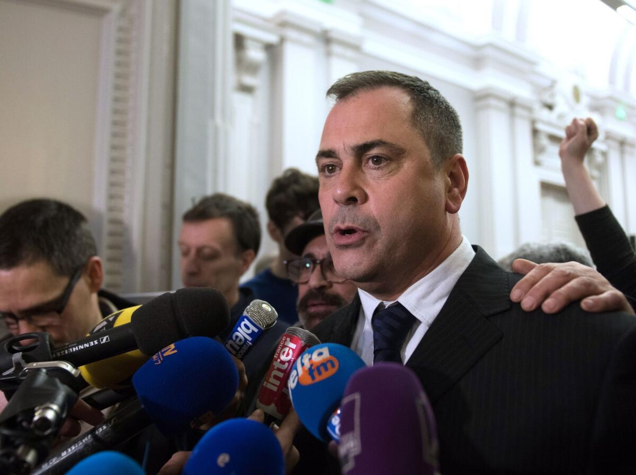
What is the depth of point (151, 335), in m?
1.02
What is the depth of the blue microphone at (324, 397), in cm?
88.3
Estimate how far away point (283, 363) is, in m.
1.03
